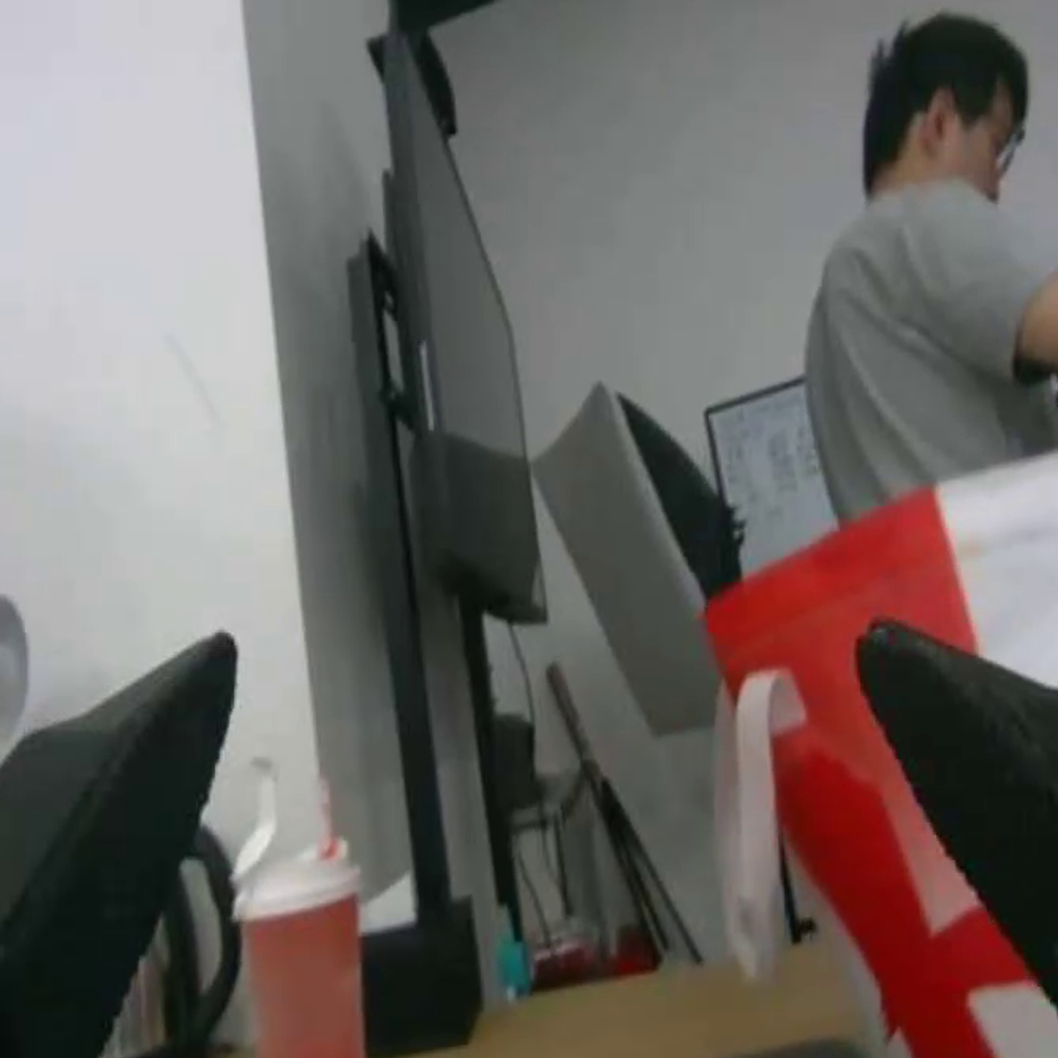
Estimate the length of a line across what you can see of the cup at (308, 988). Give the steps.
Actual size: about 7.3 cm
Edge pixels: (251, 991), (361, 986)
Size in pixels = sqrt((361 - 251)^2 + (991 - 986)^2) = 110 px
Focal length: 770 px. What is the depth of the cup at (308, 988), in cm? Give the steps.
Depth = focal length * actual size / size in pixels = 770 * 7.3 / 110 = 51.1 cm
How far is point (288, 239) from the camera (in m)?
1.118
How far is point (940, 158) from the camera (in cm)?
118.0
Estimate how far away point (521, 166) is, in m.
3.229
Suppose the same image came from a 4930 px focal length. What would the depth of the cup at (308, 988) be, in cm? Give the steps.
Depth = focal length * actual size / size in pixels = 4930 * 7.3 / 110 = 327.2 cm
